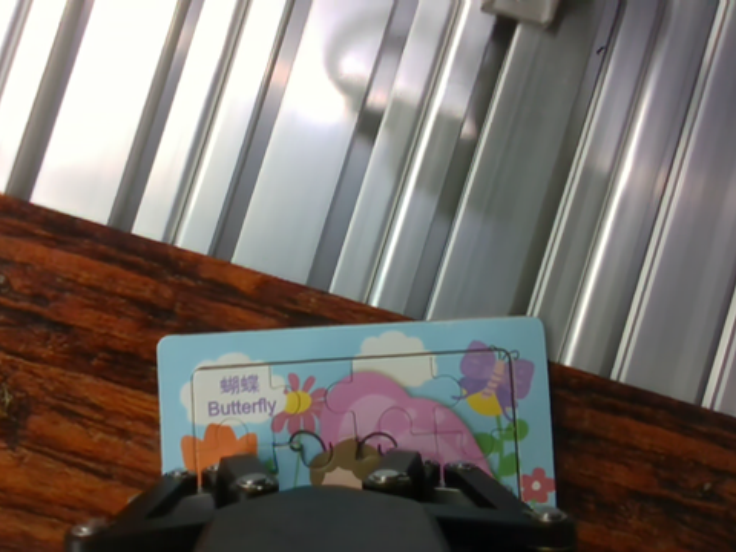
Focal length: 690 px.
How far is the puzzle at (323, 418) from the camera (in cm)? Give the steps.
True span ≈ 14.6 cm
Opposite edges: (163, 425), (548, 410)
Span in the image = sqrt((548 - 163)^2 + (425 - 410)^2) = 385 px
Distance = focal length * true span / span in the image = 690 * 14.6 / 385 = 26.2 cm
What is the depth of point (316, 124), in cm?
27.3
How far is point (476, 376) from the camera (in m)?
0.266
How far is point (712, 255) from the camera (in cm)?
27.8
